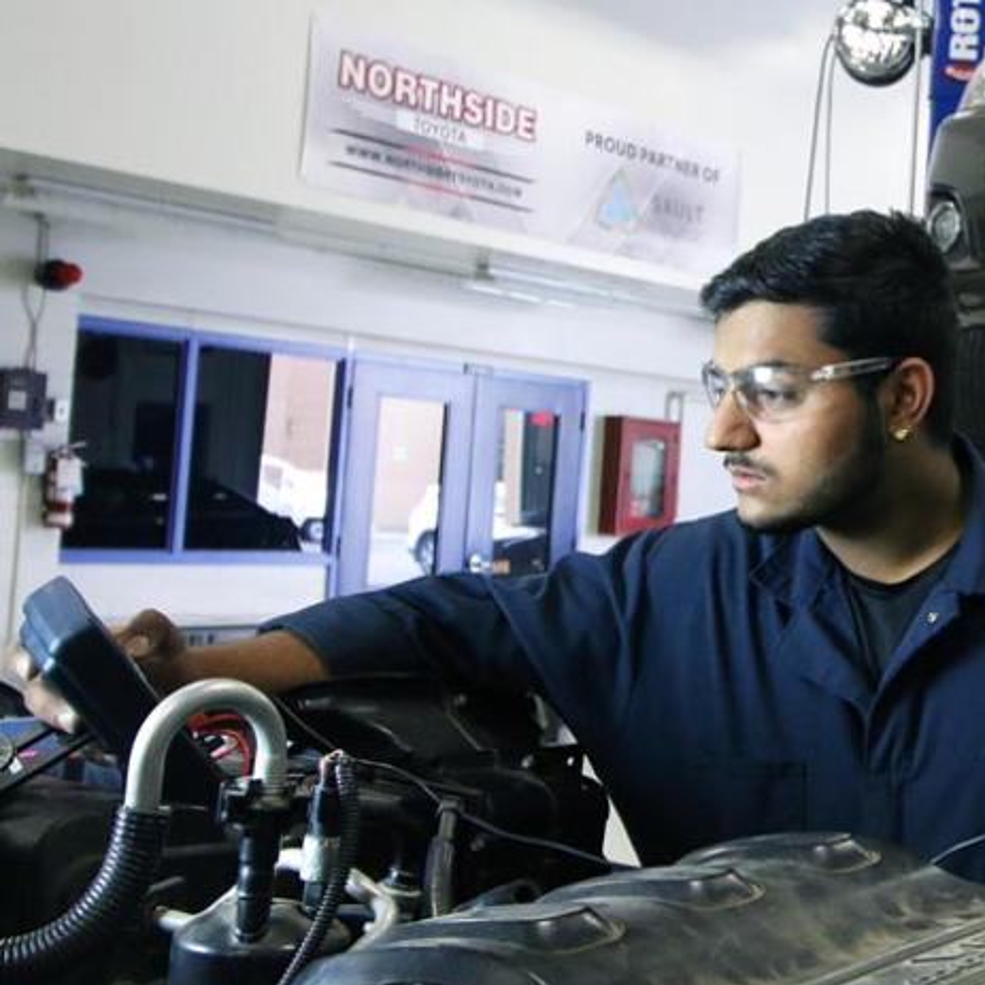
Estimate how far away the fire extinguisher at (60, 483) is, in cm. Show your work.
Opposite edges: (67, 445), (59, 530)
Actual size ≈ 36.8 cm
Apparent size = √((67 − 59)² + (530 − 445)²) = 85 px
Focal length ≈ 1550 px
Distance = focal length × actual size ÷ apparent size = 1550 × 36.8 ÷ 85 = 671.1 cm
